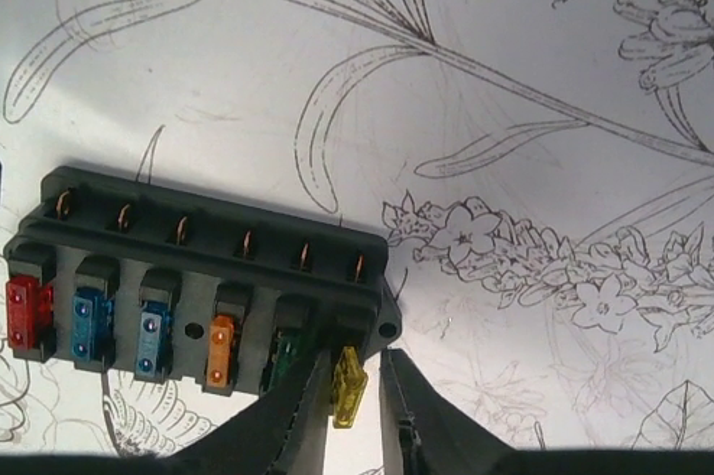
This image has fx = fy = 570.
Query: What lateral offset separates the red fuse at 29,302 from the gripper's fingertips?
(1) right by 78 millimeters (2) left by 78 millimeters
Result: (2) left by 78 millimeters
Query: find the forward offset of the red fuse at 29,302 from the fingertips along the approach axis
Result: 7 millimeters.
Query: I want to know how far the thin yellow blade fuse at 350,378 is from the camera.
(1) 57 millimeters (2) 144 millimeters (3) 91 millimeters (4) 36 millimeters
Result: (2) 144 millimeters
